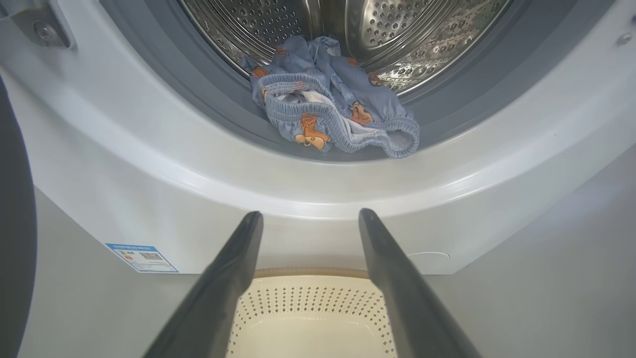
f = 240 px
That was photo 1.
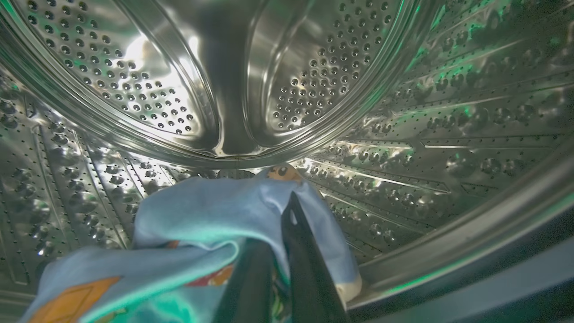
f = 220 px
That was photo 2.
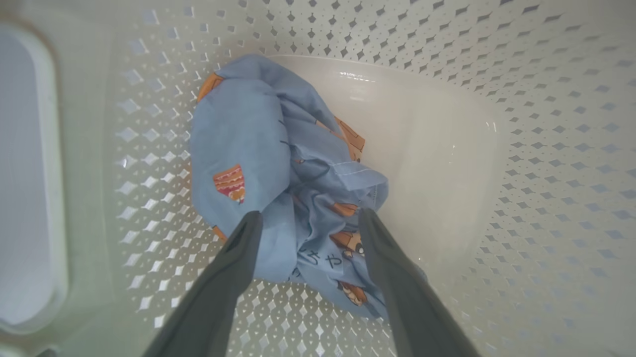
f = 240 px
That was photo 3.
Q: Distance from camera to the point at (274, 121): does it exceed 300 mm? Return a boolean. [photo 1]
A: false
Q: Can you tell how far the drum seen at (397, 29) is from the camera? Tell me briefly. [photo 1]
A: About 469 mm.
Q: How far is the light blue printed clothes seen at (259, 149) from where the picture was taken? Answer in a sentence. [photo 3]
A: Its depth is about 110 mm.
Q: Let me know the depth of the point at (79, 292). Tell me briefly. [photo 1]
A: Maybe 383 mm.
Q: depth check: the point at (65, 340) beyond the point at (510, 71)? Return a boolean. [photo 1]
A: true
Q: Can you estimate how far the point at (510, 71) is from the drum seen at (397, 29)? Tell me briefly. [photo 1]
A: Approximately 355 mm.
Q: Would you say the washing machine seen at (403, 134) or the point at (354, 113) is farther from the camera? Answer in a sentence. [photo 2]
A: The point at (354, 113) is further.
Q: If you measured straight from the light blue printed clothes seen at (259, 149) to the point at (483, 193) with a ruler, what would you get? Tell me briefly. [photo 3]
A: 194 mm or so.
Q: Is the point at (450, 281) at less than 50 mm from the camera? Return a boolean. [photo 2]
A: false
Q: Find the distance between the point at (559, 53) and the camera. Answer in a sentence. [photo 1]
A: The point at (559, 53) sits about 160 mm away.
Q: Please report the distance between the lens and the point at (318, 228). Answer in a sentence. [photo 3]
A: It's roughly 132 mm from the lens.
